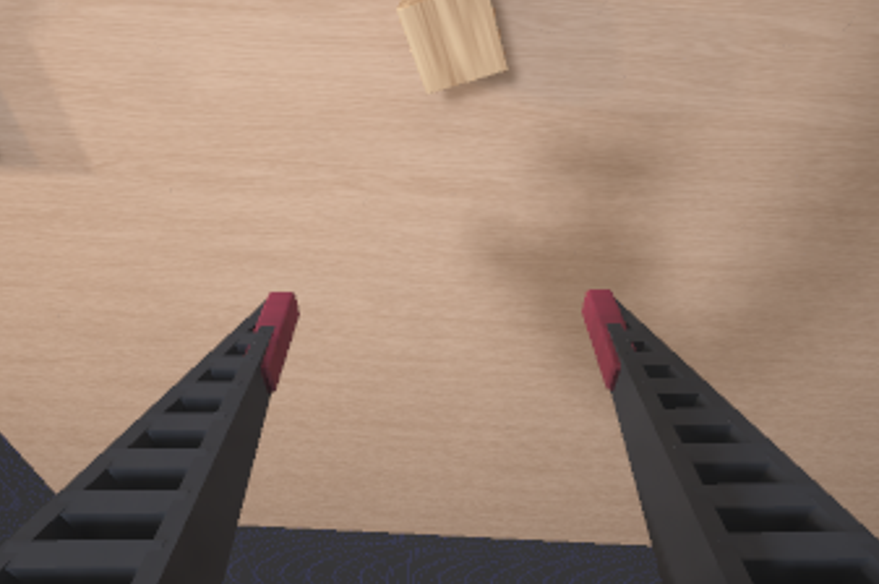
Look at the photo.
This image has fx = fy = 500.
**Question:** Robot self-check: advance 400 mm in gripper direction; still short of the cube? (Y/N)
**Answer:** N

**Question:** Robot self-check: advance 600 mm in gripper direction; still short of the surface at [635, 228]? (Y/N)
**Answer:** N

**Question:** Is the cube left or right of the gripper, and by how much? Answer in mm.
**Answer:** right: 7

